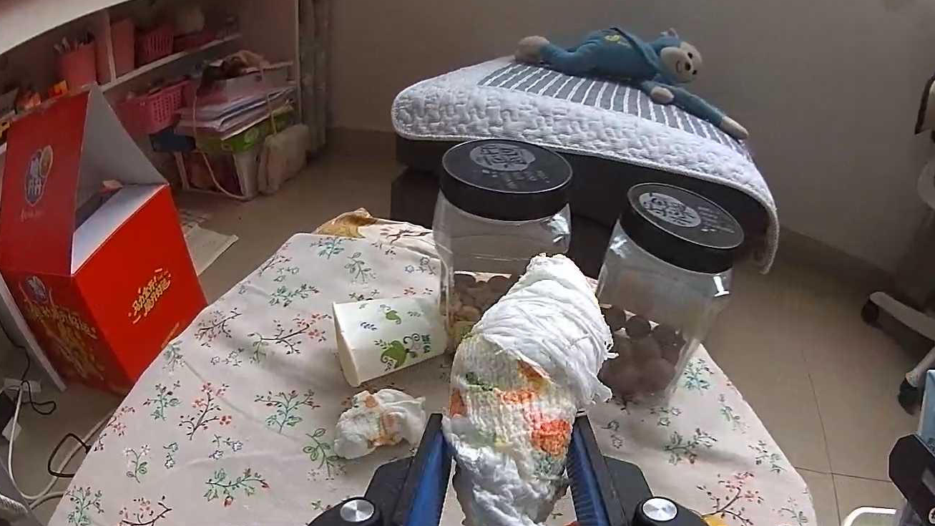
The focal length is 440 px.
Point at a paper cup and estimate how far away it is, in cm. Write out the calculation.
Position in the image: (380, 335)
Opposite edges: (337, 346), (443, 325)
Size in pixels = √((443 - 337)² + (346 - 325)²) = 108 px
True size ≈ 8.4 cm
Depth = focal length · true size / size in pixels = 440 · 8.4 / 108 = 34.2 cm
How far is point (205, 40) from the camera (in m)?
0.816
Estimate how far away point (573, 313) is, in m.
0.116
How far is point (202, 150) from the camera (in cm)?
92.9
